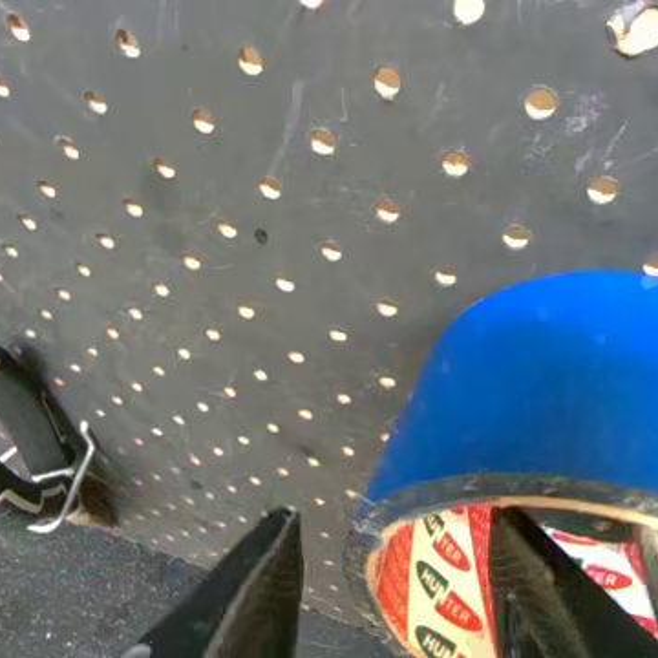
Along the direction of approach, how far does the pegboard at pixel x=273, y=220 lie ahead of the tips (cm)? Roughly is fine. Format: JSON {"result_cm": 5}
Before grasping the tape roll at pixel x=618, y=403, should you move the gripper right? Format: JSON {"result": true}
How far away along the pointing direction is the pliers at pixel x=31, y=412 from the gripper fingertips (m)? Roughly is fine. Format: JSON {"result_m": 0.11}
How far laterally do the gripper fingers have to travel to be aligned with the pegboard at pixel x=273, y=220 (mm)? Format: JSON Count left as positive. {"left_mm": 28}
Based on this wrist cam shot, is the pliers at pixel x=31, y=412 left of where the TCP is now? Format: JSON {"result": true}
